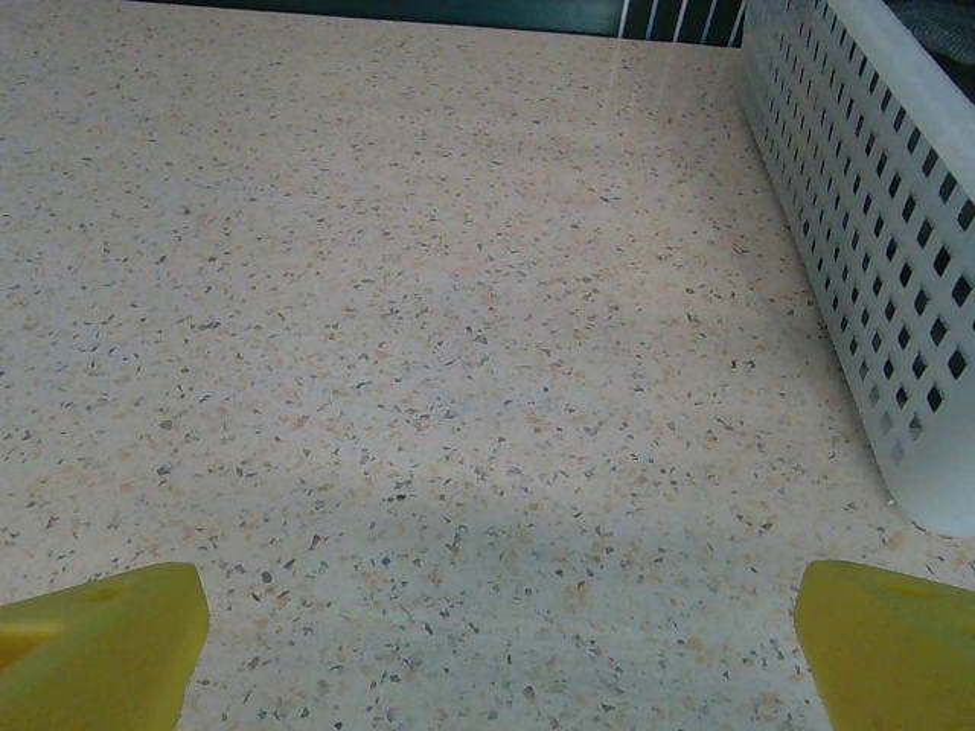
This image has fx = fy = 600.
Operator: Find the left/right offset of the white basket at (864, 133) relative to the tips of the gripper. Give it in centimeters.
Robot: 11.5 cm to the right
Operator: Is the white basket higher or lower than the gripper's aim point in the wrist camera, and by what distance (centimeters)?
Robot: 5.7 cm up
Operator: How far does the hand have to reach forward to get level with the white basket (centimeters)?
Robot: approximately 13.0 cm
